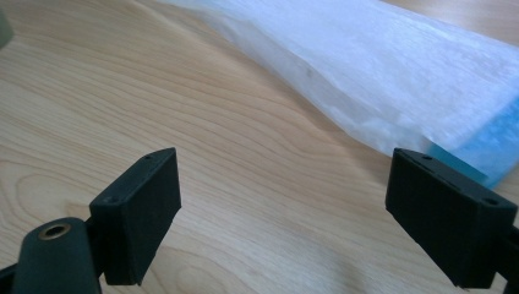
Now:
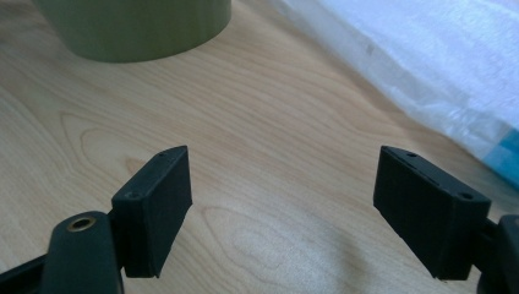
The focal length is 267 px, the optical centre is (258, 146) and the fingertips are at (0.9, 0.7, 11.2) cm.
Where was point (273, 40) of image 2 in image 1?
[222, 68]
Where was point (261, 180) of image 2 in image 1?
[207, 213]
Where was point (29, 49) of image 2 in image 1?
out of view
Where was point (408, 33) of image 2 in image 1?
[348, 54]
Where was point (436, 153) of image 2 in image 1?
[376, 170]
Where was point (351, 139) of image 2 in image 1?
[296, 162]
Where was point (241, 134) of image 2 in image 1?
[188, 166]
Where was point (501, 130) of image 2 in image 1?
[423, 144]
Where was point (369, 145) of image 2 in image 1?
[312, 166]
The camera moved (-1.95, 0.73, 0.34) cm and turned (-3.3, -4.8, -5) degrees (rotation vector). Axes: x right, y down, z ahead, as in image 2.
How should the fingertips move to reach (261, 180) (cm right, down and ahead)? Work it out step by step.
Match in image 1: (207, 213)
Lens distortion: small
Corrected for the turn = (207, 213) rotated by (3.3, 4.8, 5) degrees = (226, 193)
Disparity in x = 226 - 261 = -35 px
Pixels from centre = 226 - 258 = -32 px
Depth = (focal length · move right - pixels from centre · move ahead) / disparity = (267 · (-1.95) - (-32) · 0.34) / (-35) = (-520.65 - (-10.88)) / (-35) = -509.77 / (-35) = 14.6 cm
Right of the camera = (x - centre x) · depth / focal length = (261 - 258) · 14.6 / 267 = 0.2 cm
Down from the camera = (y - centre y) · depth / focal length = (180 - 146) · 14.6 / 267 = 1.9 cm
From the fingertips = (right, down, depth) - fingertips = (0.2, 1.9, 14.6) - (0.9, 0.7, 11.2) = (-0.7, 1.2, 3.4) cm
Between the fingers? no
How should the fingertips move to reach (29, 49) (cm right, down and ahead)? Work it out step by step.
Match in image 1: out of view, so can't triangulate
Estimated depth ≈ 23.4 cm
Right of the camera ≈ -20.2 cm
Down from the camera ≈ -8.6 cm
From the fingertips = (right, down, depth) - fingertips = (-20.2, -8.6, 23.4) - (0.9, 0.7, 11.2) = (-21.1, -9.3, 12.2) cm
Between the fingers? no
